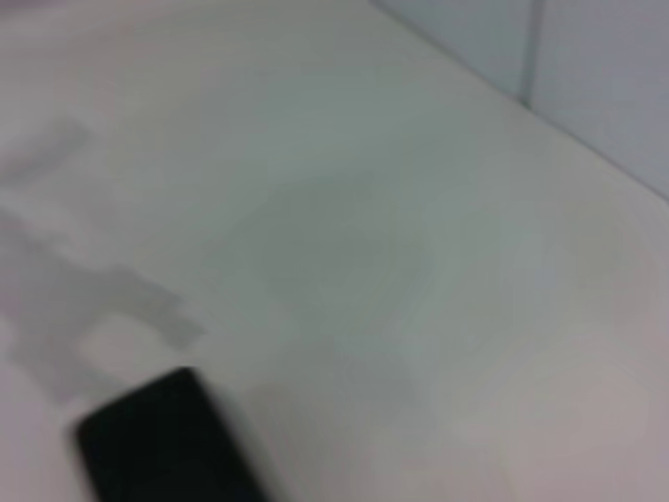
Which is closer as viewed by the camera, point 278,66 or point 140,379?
point 140,379

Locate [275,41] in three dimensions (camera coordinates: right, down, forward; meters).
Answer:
(-0.057, -0.181, 0.545)

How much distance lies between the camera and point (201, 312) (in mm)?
371

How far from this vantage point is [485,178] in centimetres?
43.7

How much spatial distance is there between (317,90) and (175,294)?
21.2 cm

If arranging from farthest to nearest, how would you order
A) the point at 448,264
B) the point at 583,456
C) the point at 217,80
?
the point at 217,80, the point at 448,264, the point at 583,456

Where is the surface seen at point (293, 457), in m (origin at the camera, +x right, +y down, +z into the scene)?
(-0.024, 0.101, 0.313)

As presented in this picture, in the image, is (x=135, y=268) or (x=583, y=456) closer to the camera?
(x=583, y=456)

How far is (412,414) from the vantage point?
0.33 metres

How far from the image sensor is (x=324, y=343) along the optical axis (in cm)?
35.5

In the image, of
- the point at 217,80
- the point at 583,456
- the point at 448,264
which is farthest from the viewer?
the point at 217,80

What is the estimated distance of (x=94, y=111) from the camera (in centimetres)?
49.4

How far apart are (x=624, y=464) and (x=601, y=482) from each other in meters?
0.02

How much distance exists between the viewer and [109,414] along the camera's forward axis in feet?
1.01

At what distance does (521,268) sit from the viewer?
0.39m

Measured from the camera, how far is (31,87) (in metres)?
0.52

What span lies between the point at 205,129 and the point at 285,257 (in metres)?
0.14

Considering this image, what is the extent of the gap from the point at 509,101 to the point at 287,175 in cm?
18.3

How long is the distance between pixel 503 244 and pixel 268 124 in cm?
19.7

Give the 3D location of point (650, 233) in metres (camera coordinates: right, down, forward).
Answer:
(0.193, -0.012, 0.400)

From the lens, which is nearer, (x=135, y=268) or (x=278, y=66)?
(x=135, y=268)

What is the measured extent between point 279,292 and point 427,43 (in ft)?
0.91

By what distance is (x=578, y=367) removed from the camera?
0.34m
